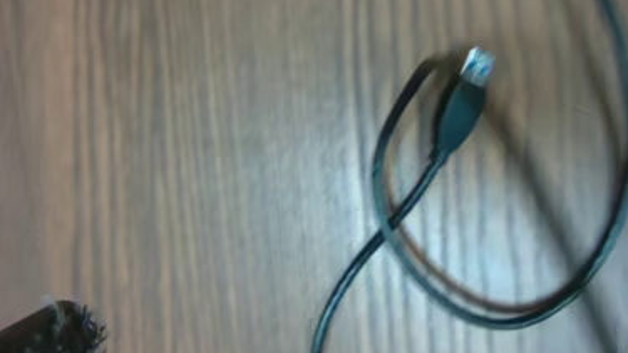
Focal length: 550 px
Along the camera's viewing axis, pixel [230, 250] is 265 millimetres out.
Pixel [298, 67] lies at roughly 239 millimetres from the camera.
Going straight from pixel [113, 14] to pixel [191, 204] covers 98 millimetres.
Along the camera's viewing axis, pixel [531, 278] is 223 millimetres out.
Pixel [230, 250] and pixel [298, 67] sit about 92 millimetres from each other.
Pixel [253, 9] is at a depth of 241 millimetres.
